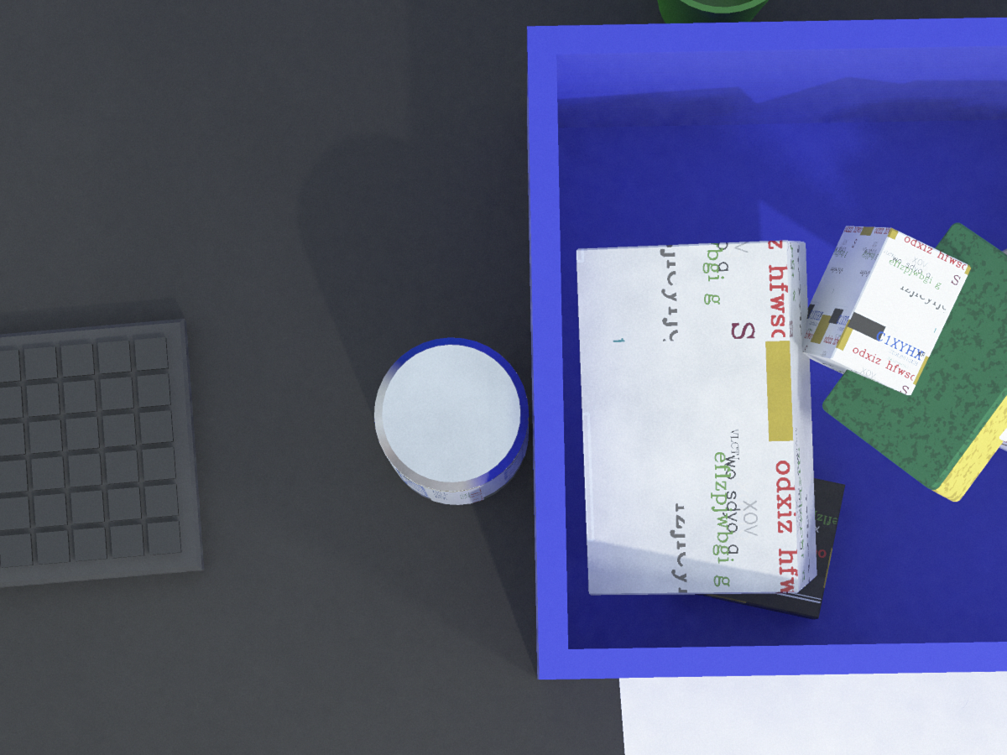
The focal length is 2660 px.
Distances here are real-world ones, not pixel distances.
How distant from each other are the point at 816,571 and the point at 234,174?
0.366 m

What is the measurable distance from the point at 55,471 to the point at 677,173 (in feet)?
1.171

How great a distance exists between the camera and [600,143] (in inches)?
54.79

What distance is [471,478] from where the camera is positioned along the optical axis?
4.152 feet

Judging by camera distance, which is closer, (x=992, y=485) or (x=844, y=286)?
(x=844, y=286)

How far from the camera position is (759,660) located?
1.195 m

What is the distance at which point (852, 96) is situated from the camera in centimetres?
132.8

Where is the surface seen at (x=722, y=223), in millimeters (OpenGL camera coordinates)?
(114, 80, -1386)

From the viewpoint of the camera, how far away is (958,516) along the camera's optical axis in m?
1.369

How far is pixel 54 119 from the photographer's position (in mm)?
1398

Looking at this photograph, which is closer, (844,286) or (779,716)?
(844,286)

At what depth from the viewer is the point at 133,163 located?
139.5cm

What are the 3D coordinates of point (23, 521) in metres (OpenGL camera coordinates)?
(-0.245, -0.074, -1.358)

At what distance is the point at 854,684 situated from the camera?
1362mm

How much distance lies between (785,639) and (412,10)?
0.383 m

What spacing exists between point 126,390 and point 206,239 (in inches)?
3.60

